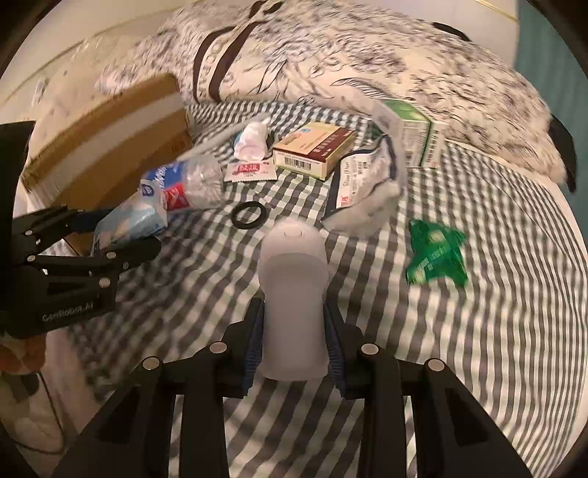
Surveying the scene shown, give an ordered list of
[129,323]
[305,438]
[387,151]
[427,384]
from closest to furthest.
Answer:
[427,384]
[305,438]
[129,323]
[387,151]

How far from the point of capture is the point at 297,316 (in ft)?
0.328

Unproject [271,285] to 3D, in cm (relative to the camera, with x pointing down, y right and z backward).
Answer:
(1.7, -1.0, -9.9)

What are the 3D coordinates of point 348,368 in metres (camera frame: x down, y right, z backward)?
(0.041, 0.018, -0.067)

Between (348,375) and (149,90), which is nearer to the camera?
(348,375)

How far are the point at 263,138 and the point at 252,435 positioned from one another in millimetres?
319

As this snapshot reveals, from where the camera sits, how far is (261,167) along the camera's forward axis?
273 millimetres

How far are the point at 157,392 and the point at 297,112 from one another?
1.463 ft

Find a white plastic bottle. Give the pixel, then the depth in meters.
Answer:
[294,294], 0.100 meters

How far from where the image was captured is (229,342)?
0.079m

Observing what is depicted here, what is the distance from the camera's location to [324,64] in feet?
1.086

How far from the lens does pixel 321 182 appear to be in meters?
0.257

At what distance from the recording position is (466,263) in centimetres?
18.0

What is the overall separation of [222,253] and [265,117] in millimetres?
294

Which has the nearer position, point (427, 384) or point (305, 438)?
point (427, 384)

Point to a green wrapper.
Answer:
(436, 254)

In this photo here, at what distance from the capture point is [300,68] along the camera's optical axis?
346 mm

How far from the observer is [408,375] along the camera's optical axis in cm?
6.2

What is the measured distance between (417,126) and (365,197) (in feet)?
0.485
